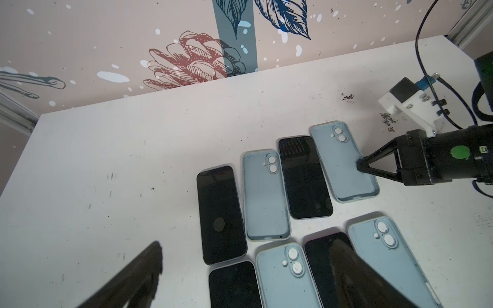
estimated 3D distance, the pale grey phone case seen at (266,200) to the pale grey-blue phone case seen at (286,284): 0.12 metres
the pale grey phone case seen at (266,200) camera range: 0.31 metres
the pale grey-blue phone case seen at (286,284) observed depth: 0.25 metres
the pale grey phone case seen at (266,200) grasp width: 0.08 metres
